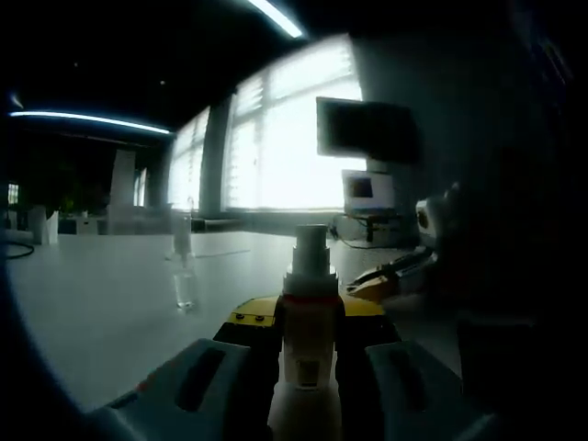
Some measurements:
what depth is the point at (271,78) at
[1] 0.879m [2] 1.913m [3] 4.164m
[2] 1.913m
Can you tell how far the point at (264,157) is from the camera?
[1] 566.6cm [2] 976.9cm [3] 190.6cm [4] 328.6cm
[3] 190.6cm
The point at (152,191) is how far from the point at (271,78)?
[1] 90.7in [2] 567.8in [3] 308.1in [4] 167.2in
[4] 167.2in
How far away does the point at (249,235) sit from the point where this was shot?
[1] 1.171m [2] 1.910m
[1] 1.171m
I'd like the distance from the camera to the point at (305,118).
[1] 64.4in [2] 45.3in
[1] 64.4in
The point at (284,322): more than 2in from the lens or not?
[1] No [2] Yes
[2] Yes
